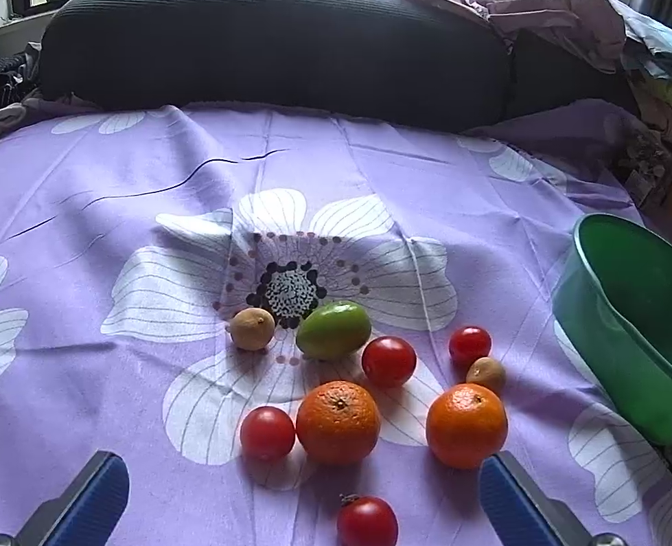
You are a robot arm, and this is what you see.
Prompt: Estimate how far from the lens point (564, 17) is.
a: 798 mm
b: 518 mm
Response: b

Prompt: In this picture, how far from the camera is point (321, 288)?
a: 167 mm
b: 282 mm
c: 98 mm
Response: b

Prompt: How far does point (290, 196) lie from the point of view of this shot?
a: 356 mm
b: 705 mm
c: 179 mm
Response: a

Prompt: What is the depth separation between point (77, 461) and point (275, 489), the farther of the two?
a: 46 mm
b: 31 mm
Response: b

